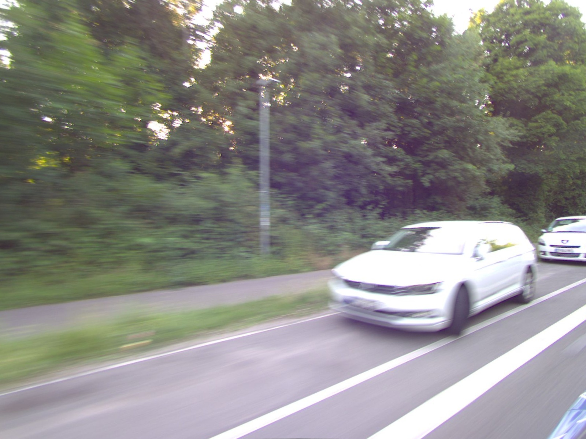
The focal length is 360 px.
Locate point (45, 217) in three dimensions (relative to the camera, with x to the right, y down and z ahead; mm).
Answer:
(-5683, -44, 8467)

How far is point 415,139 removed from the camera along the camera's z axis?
20.1 m

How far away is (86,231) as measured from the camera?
8783mm

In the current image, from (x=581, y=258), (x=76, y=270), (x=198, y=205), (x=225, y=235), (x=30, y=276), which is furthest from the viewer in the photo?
(x=581, y=258)

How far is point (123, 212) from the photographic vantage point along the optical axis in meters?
10.8

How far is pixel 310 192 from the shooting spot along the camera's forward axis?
514 inches

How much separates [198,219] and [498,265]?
7359 mm

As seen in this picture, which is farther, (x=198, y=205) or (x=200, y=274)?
(x=198, y=205)

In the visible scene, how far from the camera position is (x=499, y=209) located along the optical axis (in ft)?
72.8

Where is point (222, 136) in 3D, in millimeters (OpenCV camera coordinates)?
(-2818, -3204, 14637)

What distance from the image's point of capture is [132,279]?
25.9 feet

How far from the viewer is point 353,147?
41.7 feet

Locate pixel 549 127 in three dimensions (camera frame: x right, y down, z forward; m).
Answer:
(17.17, -5.97, 23.98)

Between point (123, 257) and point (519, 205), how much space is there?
3085cm

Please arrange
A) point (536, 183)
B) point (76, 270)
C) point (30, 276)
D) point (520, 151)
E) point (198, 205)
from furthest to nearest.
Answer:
point (536, 183) > point (520, 151) > point (198, 205) > point (76, 270) > point (30, 276)

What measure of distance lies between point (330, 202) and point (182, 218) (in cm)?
585

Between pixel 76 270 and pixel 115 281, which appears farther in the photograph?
pixel 76 270

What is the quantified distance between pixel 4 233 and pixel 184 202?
12.2ft

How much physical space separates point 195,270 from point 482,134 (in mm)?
15992

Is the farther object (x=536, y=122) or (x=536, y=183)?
(x=536, y=183)

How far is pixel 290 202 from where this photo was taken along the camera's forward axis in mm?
12313

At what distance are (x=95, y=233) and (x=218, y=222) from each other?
307cm

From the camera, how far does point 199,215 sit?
9804 millimetres
